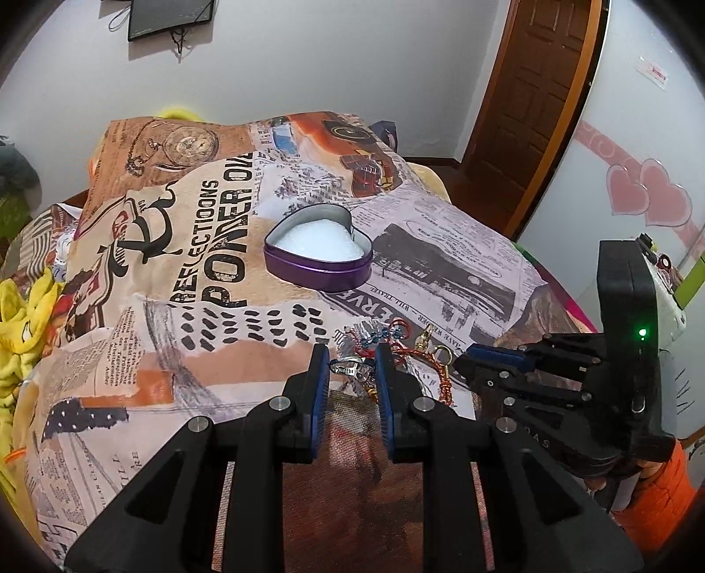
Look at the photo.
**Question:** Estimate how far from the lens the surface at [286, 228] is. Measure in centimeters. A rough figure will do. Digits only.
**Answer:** 26

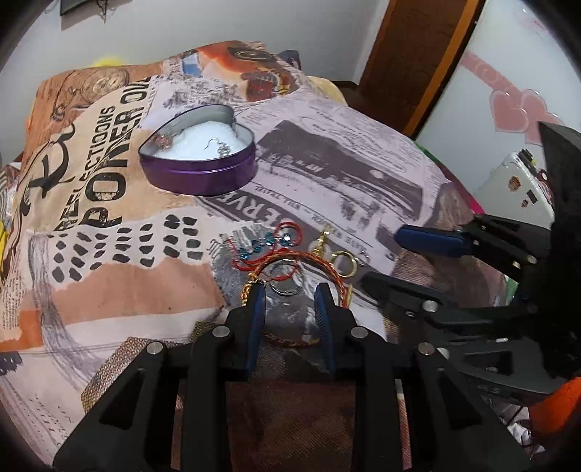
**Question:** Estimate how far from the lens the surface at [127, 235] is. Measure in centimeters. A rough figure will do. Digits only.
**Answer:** 13

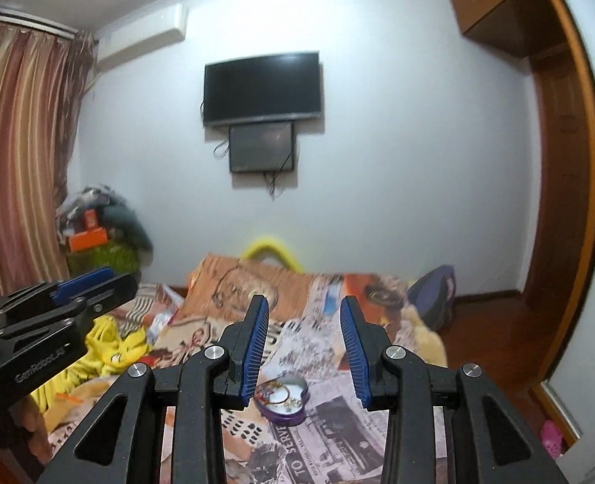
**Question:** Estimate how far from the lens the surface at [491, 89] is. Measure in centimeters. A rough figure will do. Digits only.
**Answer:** 122

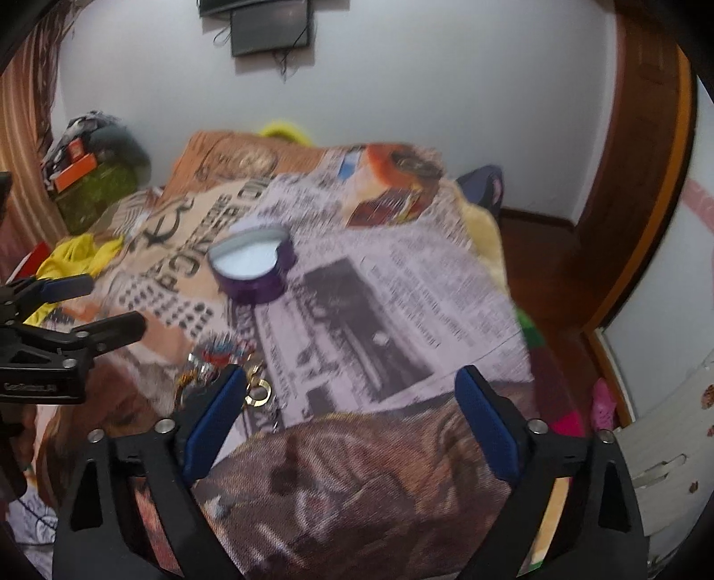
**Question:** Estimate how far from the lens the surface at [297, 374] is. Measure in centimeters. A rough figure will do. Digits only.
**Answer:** 20

